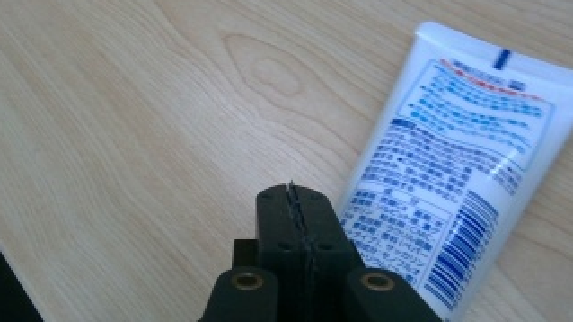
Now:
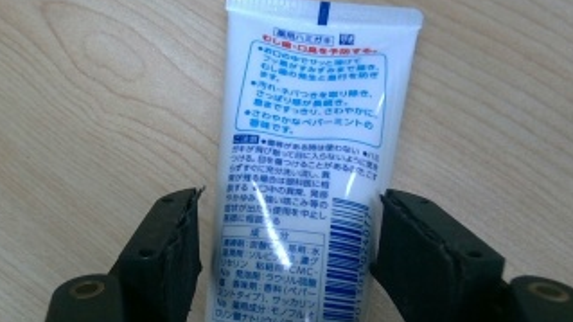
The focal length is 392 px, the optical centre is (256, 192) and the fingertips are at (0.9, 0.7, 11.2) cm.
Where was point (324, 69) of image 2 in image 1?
[488, 100]
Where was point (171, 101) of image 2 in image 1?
[323, 115]
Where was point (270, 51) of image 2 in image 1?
[444, 71]
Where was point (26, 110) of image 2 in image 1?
[198, 111]
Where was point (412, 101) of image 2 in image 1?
[570, 142]
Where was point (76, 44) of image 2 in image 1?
[247, 65]
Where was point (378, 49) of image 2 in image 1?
[546, 99]
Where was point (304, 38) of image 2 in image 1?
[476, 74]
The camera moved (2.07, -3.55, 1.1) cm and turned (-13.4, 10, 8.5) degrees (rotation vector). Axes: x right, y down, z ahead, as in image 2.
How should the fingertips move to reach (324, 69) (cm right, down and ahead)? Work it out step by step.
Same point in image 1: (488, 100)
Lens distortion: small
Corrected for the turn = (488, 100) rotated by (13.4, -10, -8.5) degrees = (398, -22)
Disparity in y = -22 - 69 = -91 px
Pixels from centre = -22 - 192 = -214 px
Depth = (focal length × move down - pixels from centre × move ahead) / disparity = (392 × (-3.55) - (-214) × 1.1) / (-91) = (-1391.6 - (-235.4)) / (-91) = -1156.2 / (-91) = 12.7 cm
Right of the camera = (x - centre x) × depth / focal length = (324 - 256) × 12.7 / 392 = 2.2 cm
Down from the camera = (y - centre y) × depth / focal length = (69 - 192) × 12.7 / 392 = -4.0 cm
Offset = (right, down, depth) - fingertips = (2.2, -4.0, 12.7) - (0.9, 0.7, 11.2) = (1.3, -4.7, 1.5) cm
Between the fingers? no
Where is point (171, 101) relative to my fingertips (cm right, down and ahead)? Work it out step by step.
Same point in image 1: (323, 115)
Lens distortion: small
Corrected for the turn = (323, 115) rotated by (13.4, -10, -8.5) degrees = (236, 10)
Disparity in y = 10 - 101 = -91 px
Pixels from centre = 10 - 192 = -182 px
Depth = (focal length × move down - pixels from centre × move ahead) / disparity = (392 × (-3.55) - (-182) × 1.1) / (-91) = (-1391.6 - (-200.2)) / (-91) = -1191.4 / (-91) = 13.1 cm
Right of the camera = (x - centre x) × depth / focal length = (171 - 256) × 13.1 / 392 = -2.8 cm
Down from the camera = (y - centre y) × depth / focal length = (101 - 192) × 13.1 / 392 = -3.0 cm
Offset = (right, down, depth) - fingertips = (-2.8, -3.0, 13.1) - (0.9, 0.7, 11.2) = (-3.7, -3.7, 1.9) cm
Between the fingers? no
